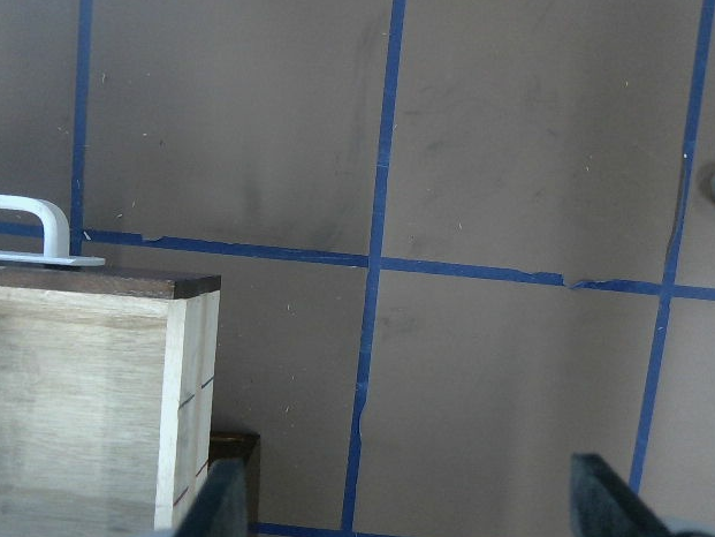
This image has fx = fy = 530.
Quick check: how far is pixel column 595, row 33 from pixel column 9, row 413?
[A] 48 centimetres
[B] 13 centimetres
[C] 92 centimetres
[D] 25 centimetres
A
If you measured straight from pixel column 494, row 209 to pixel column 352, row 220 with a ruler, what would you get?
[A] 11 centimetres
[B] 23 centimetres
A
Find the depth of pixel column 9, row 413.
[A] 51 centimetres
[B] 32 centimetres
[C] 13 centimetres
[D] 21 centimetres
B
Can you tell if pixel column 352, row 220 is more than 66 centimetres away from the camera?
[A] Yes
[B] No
B
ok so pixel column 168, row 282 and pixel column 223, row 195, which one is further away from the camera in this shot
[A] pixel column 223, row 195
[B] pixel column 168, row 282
A
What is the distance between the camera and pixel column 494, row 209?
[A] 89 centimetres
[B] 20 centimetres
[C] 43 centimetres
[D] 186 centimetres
C
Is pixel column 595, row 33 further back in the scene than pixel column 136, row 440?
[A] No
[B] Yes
B
